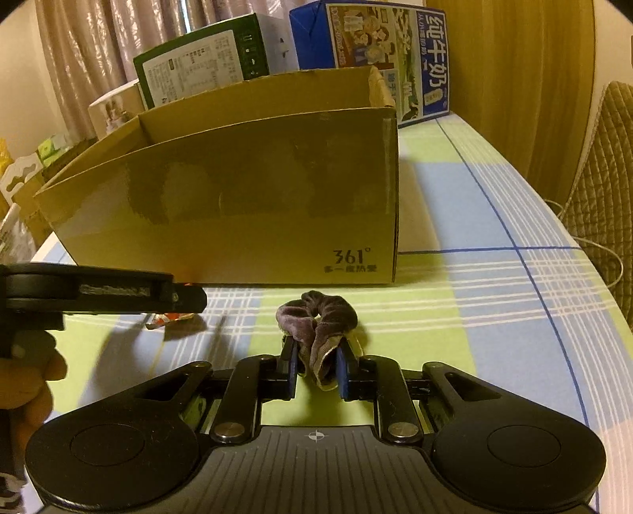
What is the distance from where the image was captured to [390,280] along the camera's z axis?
8.42 inches

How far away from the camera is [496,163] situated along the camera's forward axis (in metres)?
0.339

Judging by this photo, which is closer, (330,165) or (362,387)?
(362,387)

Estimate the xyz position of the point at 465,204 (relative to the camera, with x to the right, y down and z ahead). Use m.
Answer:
(0.159, -0.073, 0.281)

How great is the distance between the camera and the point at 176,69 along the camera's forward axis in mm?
315

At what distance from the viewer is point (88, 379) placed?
0.187m

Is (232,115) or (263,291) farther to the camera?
(232,115)

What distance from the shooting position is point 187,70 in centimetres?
31.9

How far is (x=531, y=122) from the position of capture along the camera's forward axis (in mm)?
520

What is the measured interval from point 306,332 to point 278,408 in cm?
6.3

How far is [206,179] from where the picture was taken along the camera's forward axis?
0.167 metres

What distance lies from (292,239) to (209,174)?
6.9 centimetres

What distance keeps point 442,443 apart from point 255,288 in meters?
0.204

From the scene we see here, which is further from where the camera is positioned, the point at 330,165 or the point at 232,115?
the point at 232,115

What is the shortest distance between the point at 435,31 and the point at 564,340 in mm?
528

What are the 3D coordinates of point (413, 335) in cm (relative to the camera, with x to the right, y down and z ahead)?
(6.5, 4.2, 18.7)

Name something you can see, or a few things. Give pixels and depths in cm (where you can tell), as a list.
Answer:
- green carton [201,69]: 32.0 cm
- blue milk carton [380,51]: 34.8 cm
- packet [170,318]
- cardboard box [237,198]: 17.6 cm
- purple velvet scrunchie [318,328]: 13.1 cm

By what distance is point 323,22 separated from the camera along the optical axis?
0.288 m
